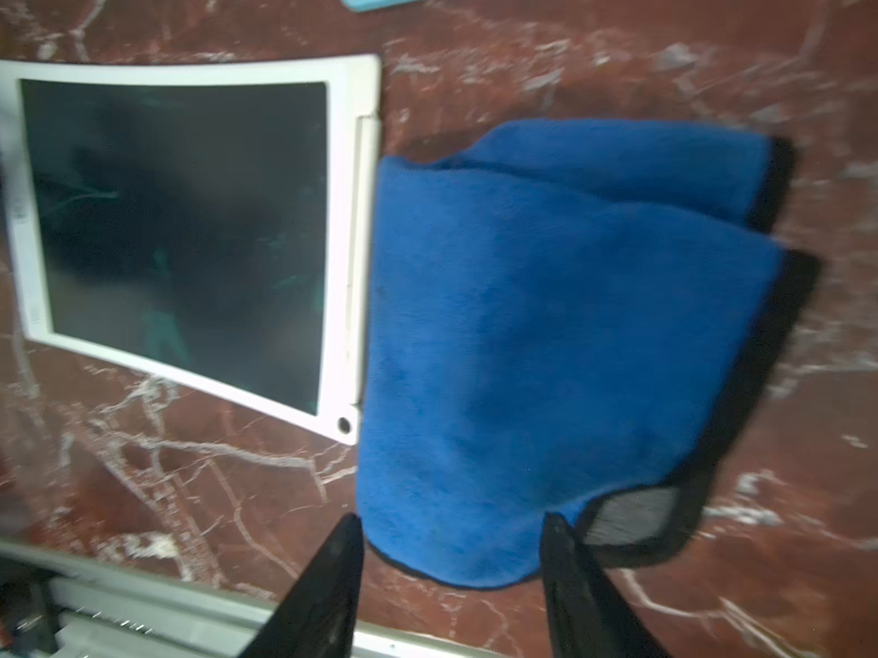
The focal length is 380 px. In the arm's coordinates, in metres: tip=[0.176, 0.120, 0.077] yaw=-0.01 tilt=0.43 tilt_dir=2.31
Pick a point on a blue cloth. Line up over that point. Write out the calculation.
Blue cloth: pixel (575, 271)
Where the gripper would land: (483, 461)
Error right in the image ≈ 0.026 m
Error up in the image ≈ 0.061 m
Image right, in the arm's axes = (cos(yaw), sin(yaw)) = (cos(-0.01), sin(-0.01)) = (1.000, -0.010)
Image up, in the arm's axes = (-sin(yaw), cos(yaw)) = (0.010, 1.000)
Move = error right · image right + error up · image up = 0.026 · (1.000, -0.010) + 0.061 · (0.010, 1.000) = (0.027, 0.061) m
Goal = tip + move = (0.176, 0.120) + (0.027, 0.061) = (0.203, 0.181) m
Length of the move = √(0.027² + 0.061²) = 0.067 m
Already lined up (within 0.02 m)? 0.067 ≥ 0.02, so no
